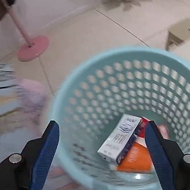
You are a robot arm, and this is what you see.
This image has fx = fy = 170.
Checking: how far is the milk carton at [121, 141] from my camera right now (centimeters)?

Approx. 39.6 cm

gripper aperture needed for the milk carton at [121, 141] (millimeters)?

Approx. 61 mm

